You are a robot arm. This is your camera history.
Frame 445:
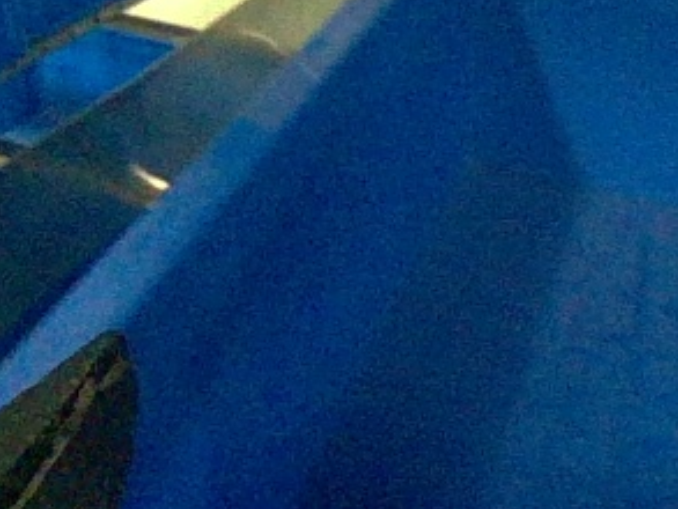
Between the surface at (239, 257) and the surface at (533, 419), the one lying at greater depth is the surface at (533, 419).
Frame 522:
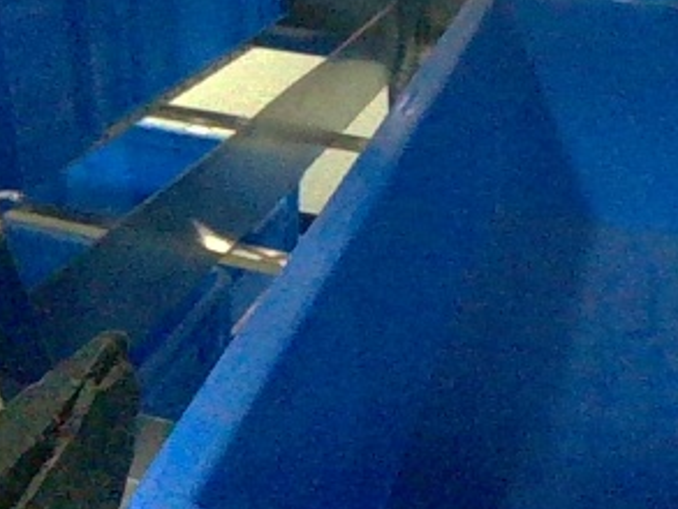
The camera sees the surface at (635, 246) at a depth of 0.632m.
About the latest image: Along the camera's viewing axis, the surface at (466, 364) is 0.543m out.
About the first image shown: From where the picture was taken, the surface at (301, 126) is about 0.296m away.
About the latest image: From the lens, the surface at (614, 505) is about 0.456m away.
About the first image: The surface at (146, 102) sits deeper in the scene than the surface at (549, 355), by 0.133m.
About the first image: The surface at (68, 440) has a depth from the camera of 0.088m.
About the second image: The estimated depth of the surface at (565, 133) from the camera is 0.634m.
